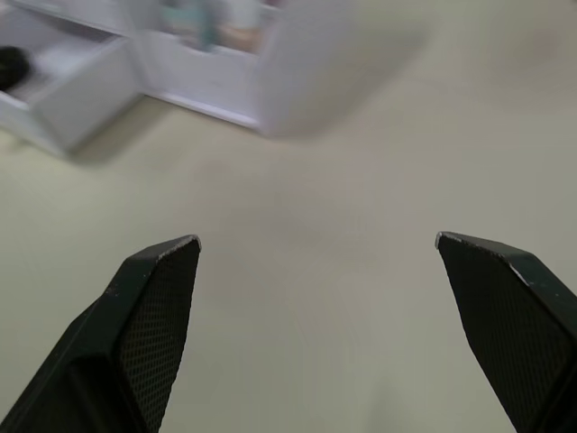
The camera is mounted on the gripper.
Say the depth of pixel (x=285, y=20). Close to 249 millimeters.
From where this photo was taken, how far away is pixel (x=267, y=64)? 252 millimeters.
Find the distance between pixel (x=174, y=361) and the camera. 79 millimeters, roughly.
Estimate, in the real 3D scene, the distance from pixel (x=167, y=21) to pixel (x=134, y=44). About 33 millimeters.
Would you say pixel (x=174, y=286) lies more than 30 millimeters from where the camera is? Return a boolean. true
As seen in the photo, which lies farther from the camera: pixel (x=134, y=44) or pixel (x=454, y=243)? Farther: pixel (x=134, y=44)
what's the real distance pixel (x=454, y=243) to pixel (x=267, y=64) approx 203 millimeters
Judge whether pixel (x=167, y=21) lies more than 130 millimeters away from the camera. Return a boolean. true
